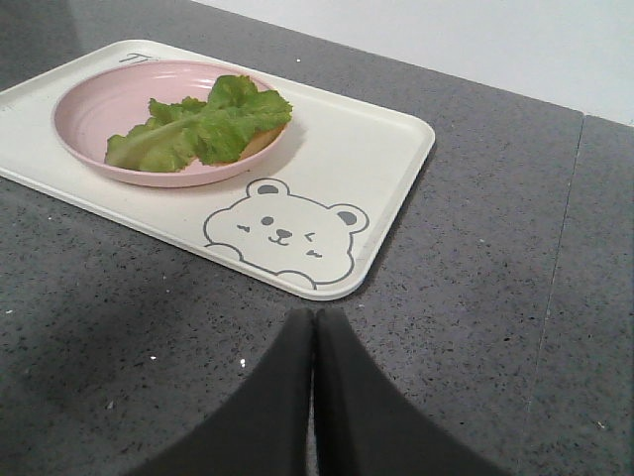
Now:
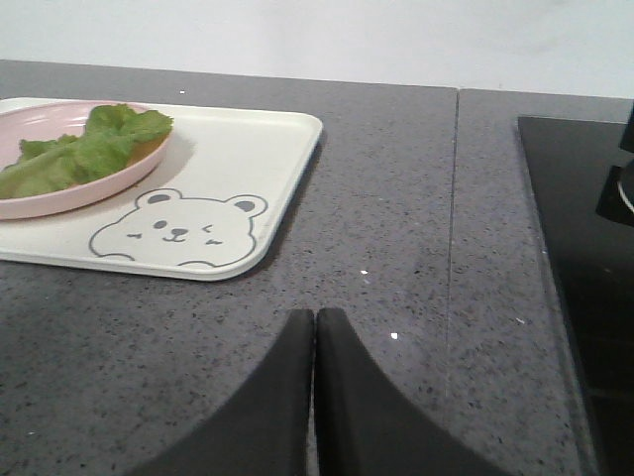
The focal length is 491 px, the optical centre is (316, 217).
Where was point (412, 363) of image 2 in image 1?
[487, 443]
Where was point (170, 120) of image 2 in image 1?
[289, 107]
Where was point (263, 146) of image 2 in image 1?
[372, 147]
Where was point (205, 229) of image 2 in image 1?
[307, 237]
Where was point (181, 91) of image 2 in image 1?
[297, 59]
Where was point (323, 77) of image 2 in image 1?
[443, 70]
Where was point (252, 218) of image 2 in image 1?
[352, 234]
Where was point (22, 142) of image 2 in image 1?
[151, 101]
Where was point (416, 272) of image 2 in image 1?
[506, 339]
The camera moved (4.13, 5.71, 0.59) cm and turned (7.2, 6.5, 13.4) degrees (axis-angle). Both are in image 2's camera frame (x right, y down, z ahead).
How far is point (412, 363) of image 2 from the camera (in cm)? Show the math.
In image 1: (487, 443)
Lens distortion: small
Corrected for the turn = (487, 443) rotated by (-7.2, -6.5, -13.4) degrees = (491, 470)
Parallax in y = 470 - 363 = 107 px
Pixels from centre = 470 - 217 = 253 px
Depth = (focal length × move down - pixels from centre × move ahead) / parallax = (491 × 5.71 - 253 × 0.59) / 107 = (2803.61 - 149.27) / 107 = 2654.34 / 107 = 24.8 cm
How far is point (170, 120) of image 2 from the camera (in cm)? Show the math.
In image 1: (289, 107)
Lens distortion: small
Corrected for the turn = (289, 107) rotated by (-7.2, -6.5, -13.4) degrees = (216, 184)
Parallax in y = 184 - 120 = 64 px
Pixels from centre = 184 - 217 = -33 px
Depth = (focal length × move down - pixels from centre × move ahead) / parallax = (491 × 5.71 - (-33) × 0.59) / 64 = (2803.61 - (-19.47)) / 64 = 2823.08 / 64 = 44.1 cm
